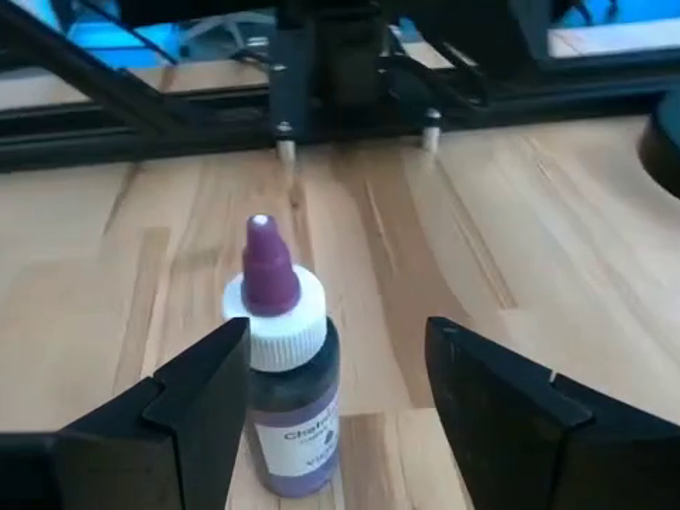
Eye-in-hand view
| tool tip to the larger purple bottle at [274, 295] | 2 centimeters |
